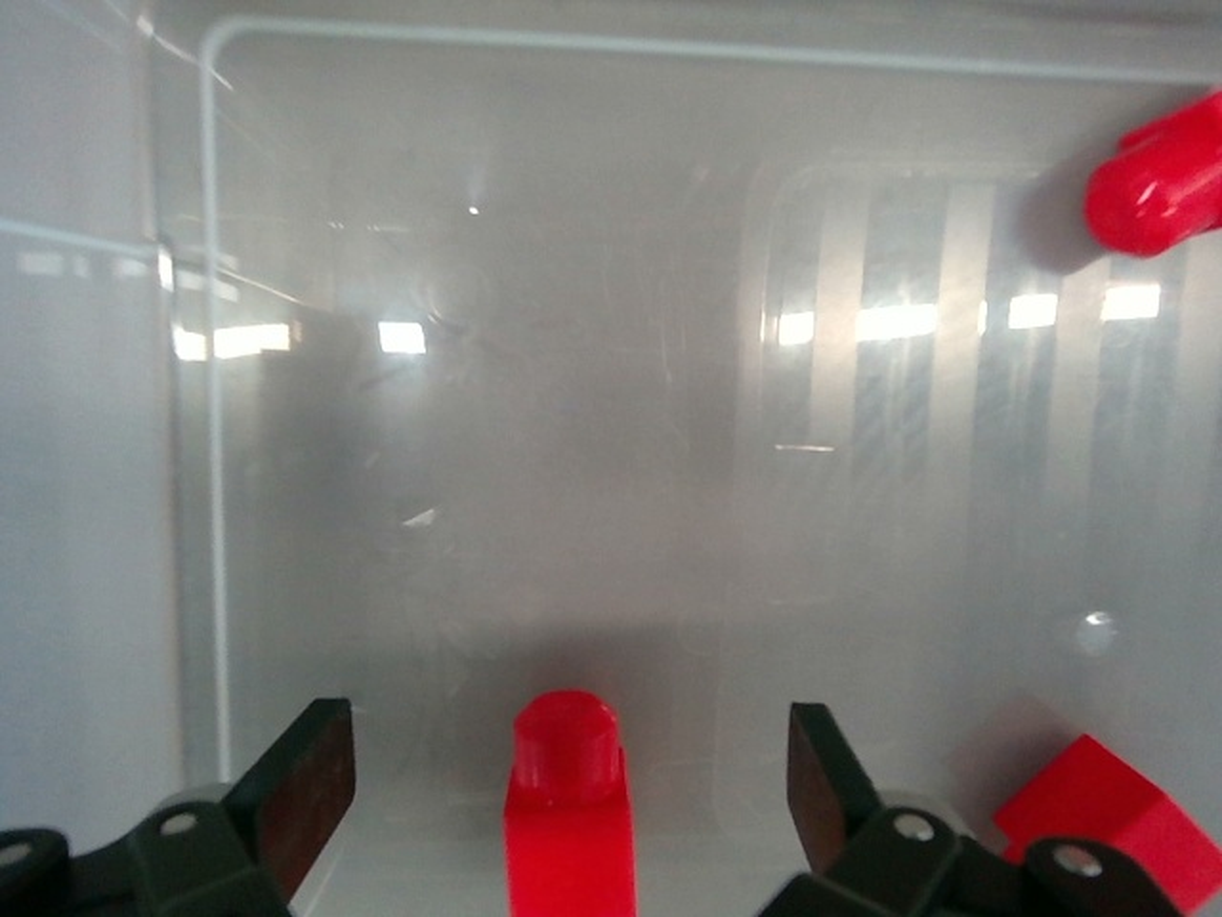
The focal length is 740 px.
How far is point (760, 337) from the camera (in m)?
0.20
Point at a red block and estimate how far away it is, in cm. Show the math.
Position in the image: (569, 803)
Endpoints: (505, 803), (631, 803)
Span in the image = 631 - 505 = 126 px
Real span: about 3.1 cm
Depth = focal length * real span / span in the image = 740 * 3.1 / 126 = 18.2 cm
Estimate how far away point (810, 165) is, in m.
0.19
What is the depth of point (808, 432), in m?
0.20
